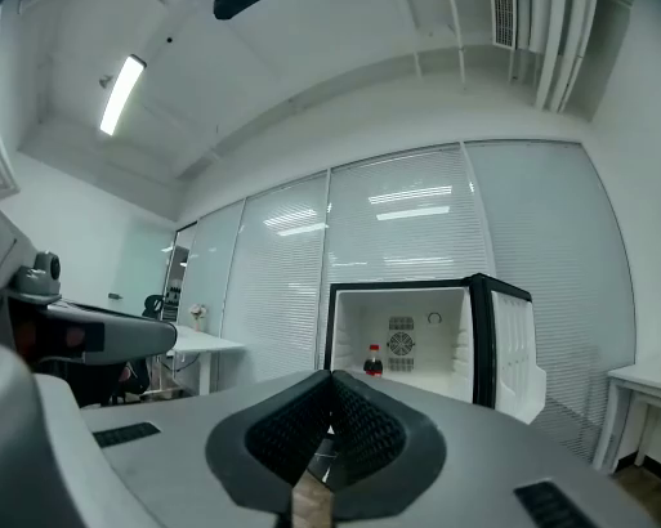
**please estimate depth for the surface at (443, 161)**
1.3 m

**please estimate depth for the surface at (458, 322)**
0.5 m

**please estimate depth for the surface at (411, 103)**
1.6 m

